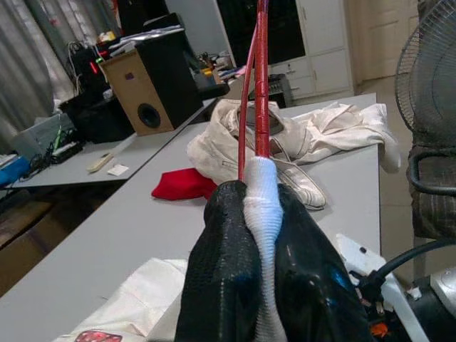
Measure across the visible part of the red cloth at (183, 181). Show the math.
Physical size ≈ 7.4 cm
Edge pixels: (183, 170), (184, 199)
Apparent size = √((184 − 183)² + (199 − 170)²) = 29 px
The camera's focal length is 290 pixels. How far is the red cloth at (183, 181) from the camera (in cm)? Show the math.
Depth = focal length × physical size / apparent size = 290 × 7.4 / 29 = 74.0 cm
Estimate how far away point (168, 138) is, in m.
1.123
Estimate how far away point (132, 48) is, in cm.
102.1
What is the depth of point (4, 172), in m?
1.266
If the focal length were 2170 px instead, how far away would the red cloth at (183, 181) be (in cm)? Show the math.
Depth = focal length × physical size / apparent size = 2170 × 7.4 / 29 = 553.7 cm
